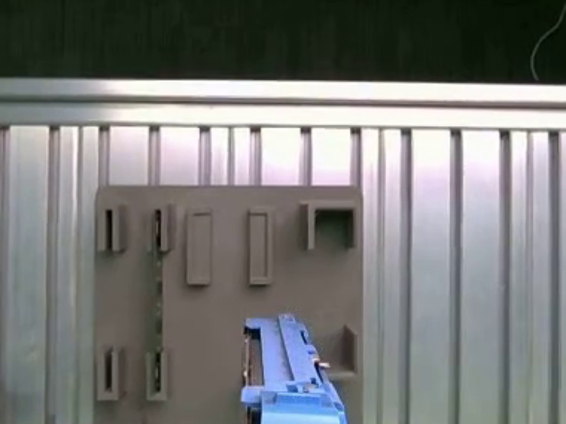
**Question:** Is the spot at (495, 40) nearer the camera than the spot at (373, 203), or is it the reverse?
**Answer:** The spot at (373, 203).

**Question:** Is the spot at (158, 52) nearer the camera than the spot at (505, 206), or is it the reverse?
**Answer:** The spot at (505, 206).

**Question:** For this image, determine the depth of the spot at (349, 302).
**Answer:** ~45.7 centimetres.

